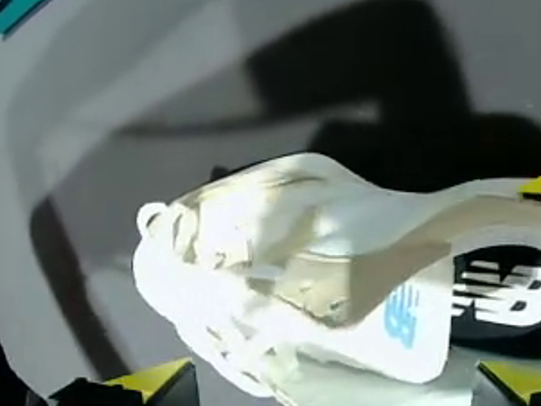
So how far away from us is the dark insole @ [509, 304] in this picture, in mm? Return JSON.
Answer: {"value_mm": 138}
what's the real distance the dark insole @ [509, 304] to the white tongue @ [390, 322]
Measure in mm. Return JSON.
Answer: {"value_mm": 63}
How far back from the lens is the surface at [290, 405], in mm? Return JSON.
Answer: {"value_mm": 126}
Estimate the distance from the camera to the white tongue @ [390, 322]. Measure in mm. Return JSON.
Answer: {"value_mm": 124}
